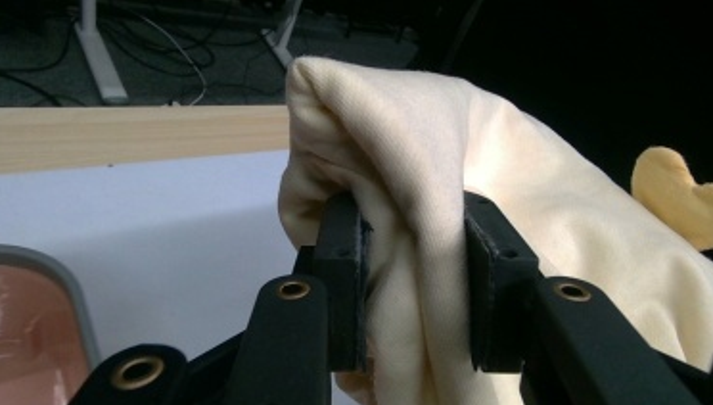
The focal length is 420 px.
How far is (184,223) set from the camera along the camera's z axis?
0.344m

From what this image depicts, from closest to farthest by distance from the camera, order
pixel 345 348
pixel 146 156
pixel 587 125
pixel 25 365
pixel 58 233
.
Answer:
1. pixel 345 348
2. pixel 25 365
3. pixel 58 233
4. pixel 146 156
5. pixel 587 125

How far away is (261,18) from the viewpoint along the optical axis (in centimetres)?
201.3

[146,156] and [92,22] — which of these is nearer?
[146,156]

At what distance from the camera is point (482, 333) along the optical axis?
8.0 centimetres

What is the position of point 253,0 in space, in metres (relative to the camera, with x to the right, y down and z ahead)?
(-0.501, -0.987, 2.037)

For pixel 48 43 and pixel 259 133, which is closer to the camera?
pixel 259 133

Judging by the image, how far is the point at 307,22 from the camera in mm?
2221

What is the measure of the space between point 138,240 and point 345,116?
282mm

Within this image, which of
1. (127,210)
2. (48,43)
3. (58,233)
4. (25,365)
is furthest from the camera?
(48,43)

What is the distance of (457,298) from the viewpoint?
86 millimetres

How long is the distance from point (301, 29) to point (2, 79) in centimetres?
130.2

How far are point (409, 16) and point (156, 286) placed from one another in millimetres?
2698

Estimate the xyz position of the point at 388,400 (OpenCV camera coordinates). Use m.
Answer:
(0.007, 0.043, 0.090)

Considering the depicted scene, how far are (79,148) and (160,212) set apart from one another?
10.7 cm

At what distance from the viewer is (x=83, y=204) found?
32.0 cm

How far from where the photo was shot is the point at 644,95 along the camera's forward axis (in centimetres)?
109.2

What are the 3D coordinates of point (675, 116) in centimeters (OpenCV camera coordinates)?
(82.0, -22.2, 103.0)

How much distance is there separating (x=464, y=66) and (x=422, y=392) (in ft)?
5.309

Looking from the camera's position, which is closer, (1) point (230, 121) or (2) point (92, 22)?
(1) point (230, 121)

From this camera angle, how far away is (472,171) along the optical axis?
14.8 cm

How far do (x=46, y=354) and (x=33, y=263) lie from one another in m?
0.067

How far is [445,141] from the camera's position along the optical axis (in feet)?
0.321
